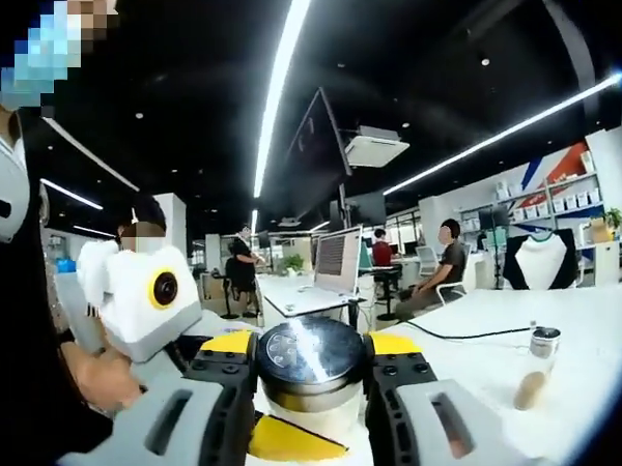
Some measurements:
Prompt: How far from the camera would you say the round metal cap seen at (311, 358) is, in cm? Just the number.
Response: 8.9

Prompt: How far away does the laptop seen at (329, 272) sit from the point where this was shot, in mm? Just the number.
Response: 914

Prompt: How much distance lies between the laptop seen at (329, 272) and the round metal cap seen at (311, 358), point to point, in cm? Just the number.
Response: 83.6

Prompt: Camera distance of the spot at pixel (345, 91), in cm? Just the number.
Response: 234.4

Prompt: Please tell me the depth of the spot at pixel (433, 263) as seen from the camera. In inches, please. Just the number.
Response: 127.8

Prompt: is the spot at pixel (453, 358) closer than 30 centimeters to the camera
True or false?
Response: False.

